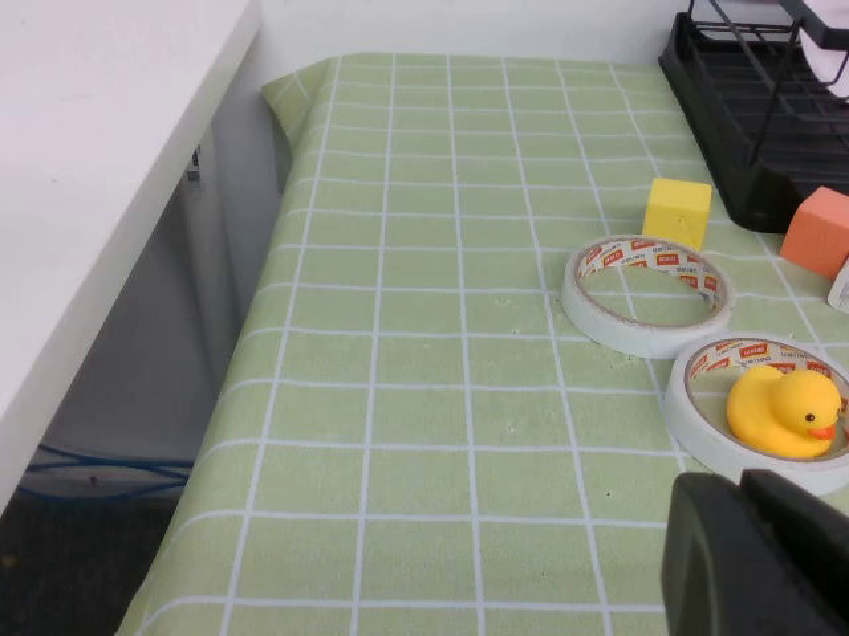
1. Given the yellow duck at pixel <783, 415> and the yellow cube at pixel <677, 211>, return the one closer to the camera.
yellow duck
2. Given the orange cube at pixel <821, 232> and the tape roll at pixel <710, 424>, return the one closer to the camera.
tape roll
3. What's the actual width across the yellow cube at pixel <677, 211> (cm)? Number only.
3.6
